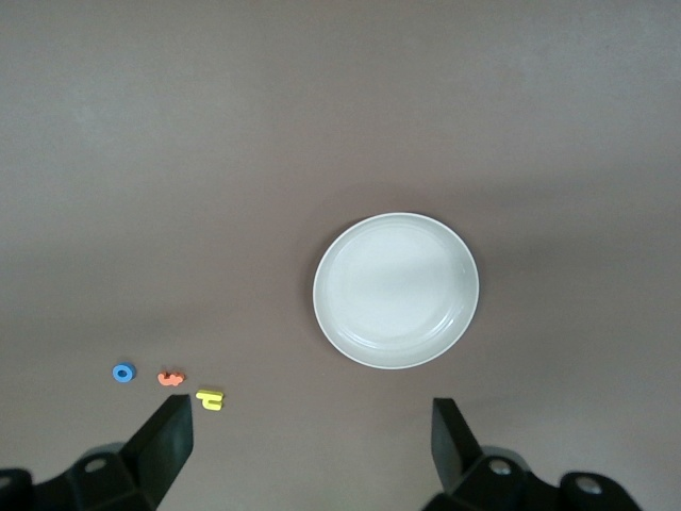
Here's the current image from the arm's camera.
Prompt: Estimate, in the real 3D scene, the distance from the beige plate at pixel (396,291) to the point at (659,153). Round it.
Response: About 35 centimetres

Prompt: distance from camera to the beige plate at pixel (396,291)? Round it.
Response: About 51 centimetres

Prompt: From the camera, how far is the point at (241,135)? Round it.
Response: About 46 centimetres

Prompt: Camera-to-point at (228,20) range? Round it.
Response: About 42 centimetres

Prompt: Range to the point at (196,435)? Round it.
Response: About 56 centimetres

